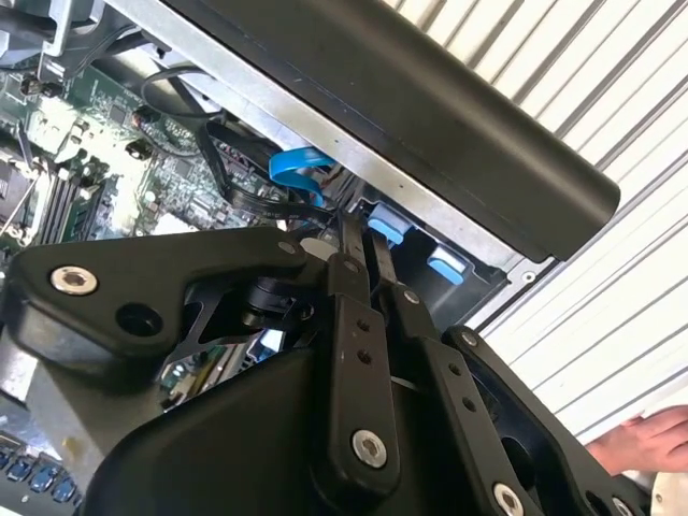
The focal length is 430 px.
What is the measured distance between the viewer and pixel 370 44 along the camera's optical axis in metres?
0.14

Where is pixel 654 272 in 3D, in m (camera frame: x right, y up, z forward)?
(0.243, -0.013, 0.329)

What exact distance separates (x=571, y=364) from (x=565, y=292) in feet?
0.26

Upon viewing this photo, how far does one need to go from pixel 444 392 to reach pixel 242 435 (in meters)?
0.04

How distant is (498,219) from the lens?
6.11 inches

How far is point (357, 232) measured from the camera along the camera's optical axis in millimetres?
151

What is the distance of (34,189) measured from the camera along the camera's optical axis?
1.166ft

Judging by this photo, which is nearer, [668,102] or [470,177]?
[470,177]

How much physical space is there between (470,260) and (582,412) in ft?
1.08

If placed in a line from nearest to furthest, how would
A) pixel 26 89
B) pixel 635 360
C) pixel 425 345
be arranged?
1. pixel 425 345
2. pixel 26 89
3. pixel 635 360

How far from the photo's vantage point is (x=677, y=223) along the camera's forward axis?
0.31 metres

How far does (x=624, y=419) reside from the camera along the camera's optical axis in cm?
41.1

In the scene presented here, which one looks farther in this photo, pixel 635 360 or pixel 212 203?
pixel 635 360

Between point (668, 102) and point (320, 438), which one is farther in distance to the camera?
point (668, 102)

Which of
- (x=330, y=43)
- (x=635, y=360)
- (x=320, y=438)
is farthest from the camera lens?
(x=635, y=360)

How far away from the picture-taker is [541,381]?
0.40m

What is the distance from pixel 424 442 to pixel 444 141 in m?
0.10

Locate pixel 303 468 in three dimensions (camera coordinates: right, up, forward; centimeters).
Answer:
(-0.6, -3.3, 6.6)

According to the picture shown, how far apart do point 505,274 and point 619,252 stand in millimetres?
217

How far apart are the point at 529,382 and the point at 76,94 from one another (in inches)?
17.85

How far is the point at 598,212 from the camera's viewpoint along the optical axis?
151 millimetres

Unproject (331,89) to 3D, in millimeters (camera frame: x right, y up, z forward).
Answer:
(-4, 55, 141)

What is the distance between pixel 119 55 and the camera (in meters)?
0.30
